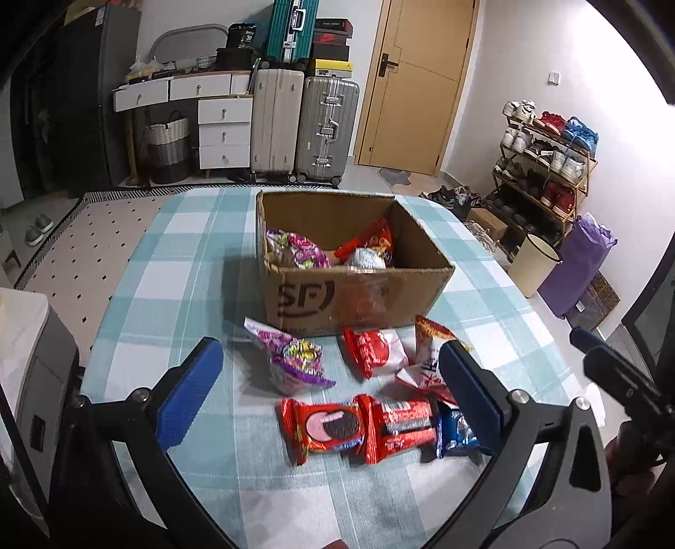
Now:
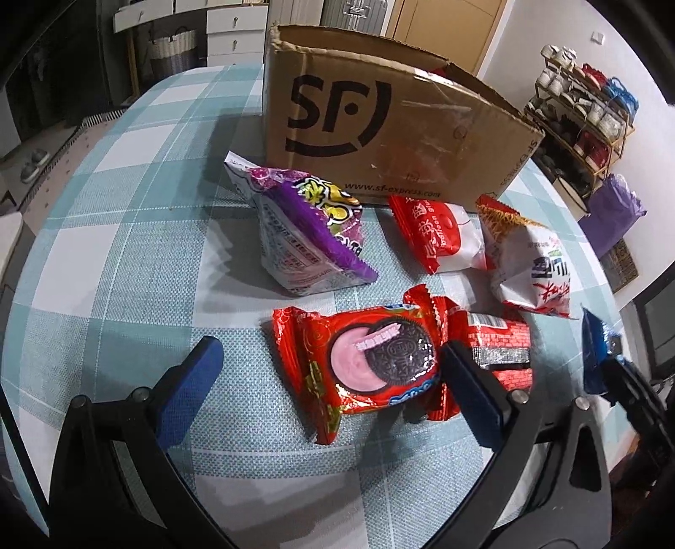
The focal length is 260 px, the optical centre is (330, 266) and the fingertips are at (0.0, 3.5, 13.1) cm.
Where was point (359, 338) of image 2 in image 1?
[321, 416]
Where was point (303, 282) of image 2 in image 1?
[293, 391]
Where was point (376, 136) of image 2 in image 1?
[329, 304]
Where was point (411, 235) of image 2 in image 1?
[356, 356]
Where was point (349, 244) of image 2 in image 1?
[314, 373]
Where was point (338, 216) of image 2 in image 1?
[308, 357]
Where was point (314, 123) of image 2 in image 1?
[292, 303]
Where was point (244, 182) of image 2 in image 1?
[257, 339]
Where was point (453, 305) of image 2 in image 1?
[373, 400]
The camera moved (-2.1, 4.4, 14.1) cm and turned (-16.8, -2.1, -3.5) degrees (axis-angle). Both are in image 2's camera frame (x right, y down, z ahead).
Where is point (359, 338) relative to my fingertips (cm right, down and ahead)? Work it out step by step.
In image 1: (321, 416)
Lens distortion: too large to triangulate
Estimated depth ~ 12.1 cm
Right of the camera = (x - centre x) * depth / focal length = (359 - 330) * 12.1 / 260 = 1.3 cm
Down from the camera = (y - centre y) * depth / focal length = (338 - 266) * 12.1 / 260 = 3.4 cm
From the fingertips = (right, down, depth) - fingertips = (1.3, 3.4, 12.1) - (0.0, 3.5, 13.1) = (1.3, -0.1, -1.0) cm
Between the fingers? yes
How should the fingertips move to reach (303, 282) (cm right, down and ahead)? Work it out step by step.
In image 1: (293, 391)
Lens distortion: too large to triangulate
Estimated depth ~ 14.5 cm
Right of the camera = (x - centre x) * depth / focal length = (303 - 330) * 14.5 / 260 = -1.5 cm
Down from the camera = (y - centre y) * depth / focal length = (282 - 266) * 14.5 / 260 = 0.9 cm
From the fingertips = (right, down, depth) - fingertips = (-1.5, 0.9, 14.5) - (0.0, 3.5, 13.1) = (-1.5, -2.6, 1.4) cm
Between the fingers? no
